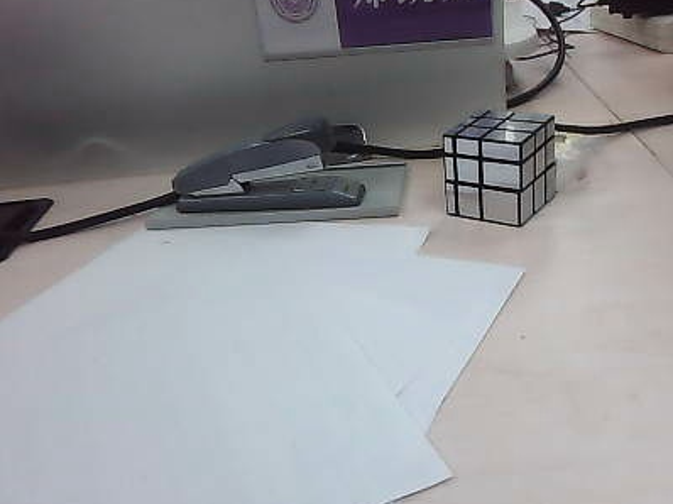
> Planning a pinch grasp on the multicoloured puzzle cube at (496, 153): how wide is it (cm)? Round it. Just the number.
7
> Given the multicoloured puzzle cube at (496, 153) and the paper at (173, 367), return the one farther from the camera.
multicoloured puzzle cube
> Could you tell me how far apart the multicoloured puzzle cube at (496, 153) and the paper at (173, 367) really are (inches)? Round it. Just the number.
9
